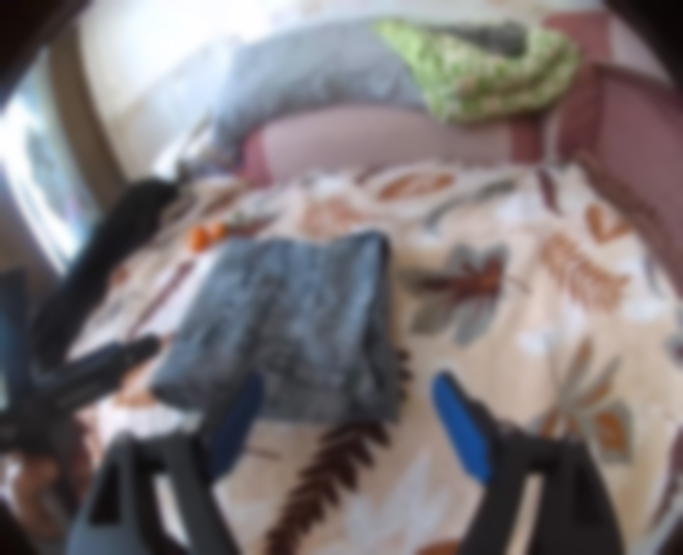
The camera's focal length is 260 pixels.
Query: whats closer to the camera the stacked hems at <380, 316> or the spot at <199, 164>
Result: the stacked hems at <380, 316>
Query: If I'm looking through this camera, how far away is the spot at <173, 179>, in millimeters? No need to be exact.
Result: approx. 638 mm
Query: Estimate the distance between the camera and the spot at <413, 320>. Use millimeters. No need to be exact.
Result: approx. 235 mm
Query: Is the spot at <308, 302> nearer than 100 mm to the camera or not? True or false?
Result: false
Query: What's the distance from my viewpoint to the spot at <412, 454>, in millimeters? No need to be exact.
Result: approx. 156 mm
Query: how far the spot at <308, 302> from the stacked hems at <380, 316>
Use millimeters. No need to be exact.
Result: approx. 65 mm
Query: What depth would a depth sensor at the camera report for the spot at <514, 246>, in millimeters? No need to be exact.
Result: approx. 266 mm
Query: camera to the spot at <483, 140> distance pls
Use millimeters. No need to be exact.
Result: approx. 449 mm
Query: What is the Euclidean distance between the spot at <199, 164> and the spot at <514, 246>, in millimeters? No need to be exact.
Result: approx. 811 mm
